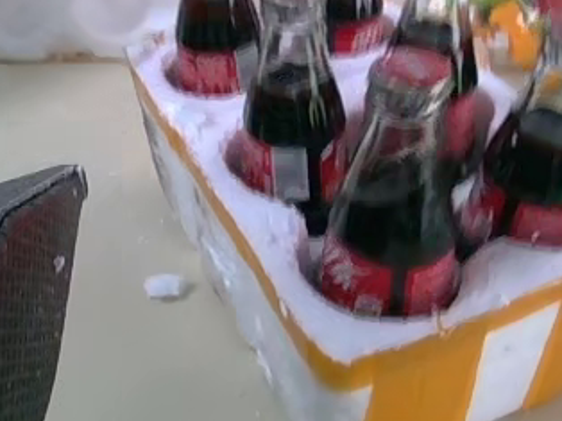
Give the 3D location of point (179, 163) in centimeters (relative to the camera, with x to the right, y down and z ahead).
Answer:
(-5.2, -2.4, 35.7)

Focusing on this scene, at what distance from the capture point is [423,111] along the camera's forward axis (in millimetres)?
226

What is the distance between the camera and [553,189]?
273mm

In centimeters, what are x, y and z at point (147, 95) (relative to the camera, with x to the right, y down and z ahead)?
(-7.2, -6.2, 37.5)

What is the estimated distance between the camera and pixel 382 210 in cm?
24.5

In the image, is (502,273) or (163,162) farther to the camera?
(163,162)

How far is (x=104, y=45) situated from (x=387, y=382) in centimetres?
39.3

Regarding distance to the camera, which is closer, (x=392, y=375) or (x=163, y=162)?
(x=392, y=375)

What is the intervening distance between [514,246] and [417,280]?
2.09 inches

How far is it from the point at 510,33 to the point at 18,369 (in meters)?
0.540

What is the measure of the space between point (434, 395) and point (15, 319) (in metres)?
0.232

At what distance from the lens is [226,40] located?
357 mm

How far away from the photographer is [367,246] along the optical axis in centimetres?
25.2

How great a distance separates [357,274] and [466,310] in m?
0.041

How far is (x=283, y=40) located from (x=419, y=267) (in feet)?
0.345

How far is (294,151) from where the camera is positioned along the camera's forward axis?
0.301 meters

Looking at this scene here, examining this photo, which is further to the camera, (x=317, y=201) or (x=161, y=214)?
(x=161, y=214)

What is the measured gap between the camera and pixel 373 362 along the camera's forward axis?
248 millimetres

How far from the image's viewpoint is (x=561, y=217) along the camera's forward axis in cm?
27.7

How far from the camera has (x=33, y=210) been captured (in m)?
0.080

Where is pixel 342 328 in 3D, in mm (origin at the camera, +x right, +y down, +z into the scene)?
(21, 41, 253)
